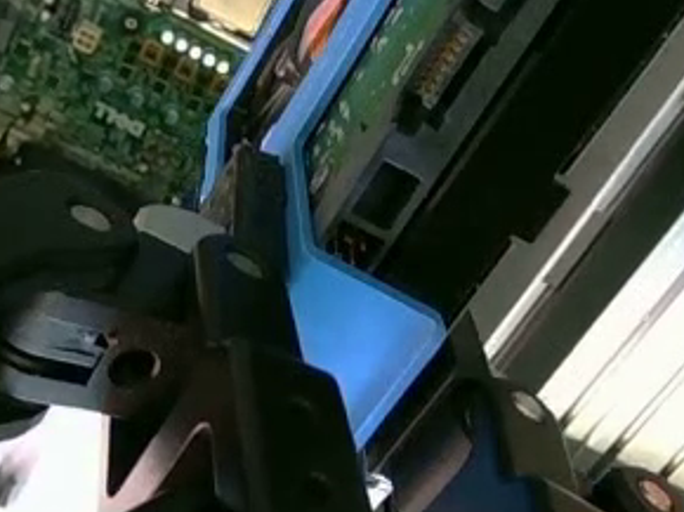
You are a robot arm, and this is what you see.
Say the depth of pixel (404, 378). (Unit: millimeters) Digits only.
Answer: 134
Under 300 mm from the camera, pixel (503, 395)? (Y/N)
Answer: Y
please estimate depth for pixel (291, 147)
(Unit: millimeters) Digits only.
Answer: 159
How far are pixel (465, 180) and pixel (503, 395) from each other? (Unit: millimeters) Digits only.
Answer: 30
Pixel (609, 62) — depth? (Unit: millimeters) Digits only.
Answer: 127
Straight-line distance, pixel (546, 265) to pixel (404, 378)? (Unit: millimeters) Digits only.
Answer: 215
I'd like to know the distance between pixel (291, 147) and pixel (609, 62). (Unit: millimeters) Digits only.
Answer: 54
